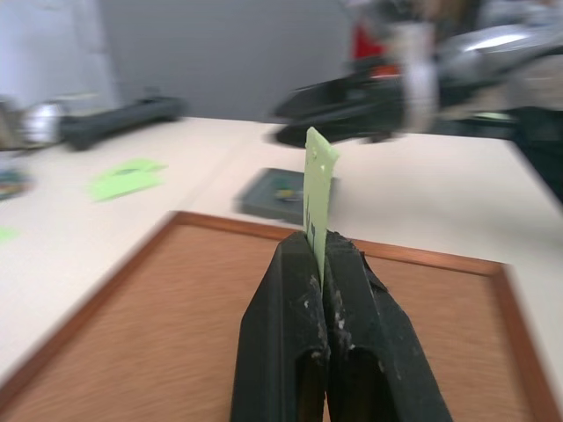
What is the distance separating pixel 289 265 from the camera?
72 mm

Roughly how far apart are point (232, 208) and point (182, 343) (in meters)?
0.18

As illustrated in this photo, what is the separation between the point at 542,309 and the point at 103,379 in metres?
0.28

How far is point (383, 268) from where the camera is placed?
0.27 metres

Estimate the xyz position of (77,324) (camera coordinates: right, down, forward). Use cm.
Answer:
(-13.5, 7.4, 22.8)

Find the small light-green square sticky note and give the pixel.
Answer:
[318, 188]

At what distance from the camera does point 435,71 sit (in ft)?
0.80

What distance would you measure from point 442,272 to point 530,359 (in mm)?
79

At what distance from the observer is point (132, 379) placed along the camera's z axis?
196 mm

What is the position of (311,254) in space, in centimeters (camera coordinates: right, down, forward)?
(0.7, 0.9, 7.7)

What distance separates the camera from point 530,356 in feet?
0.66

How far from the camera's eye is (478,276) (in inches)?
10.26

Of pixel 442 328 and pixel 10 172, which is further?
pixel 10 172

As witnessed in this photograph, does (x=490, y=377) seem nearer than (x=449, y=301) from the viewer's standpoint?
Yes

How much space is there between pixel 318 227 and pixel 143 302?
0.675ft

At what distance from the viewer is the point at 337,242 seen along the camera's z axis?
0.266 feet

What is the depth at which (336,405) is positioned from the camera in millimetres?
62

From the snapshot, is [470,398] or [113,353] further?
[113,353]
